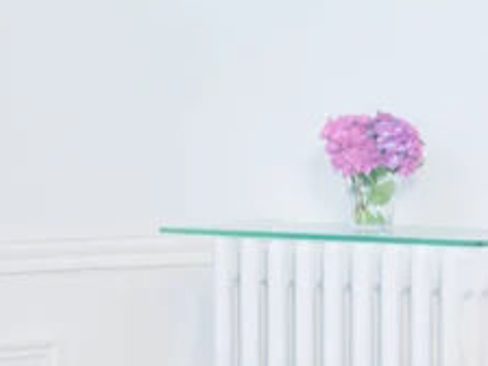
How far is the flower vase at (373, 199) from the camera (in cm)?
478.0
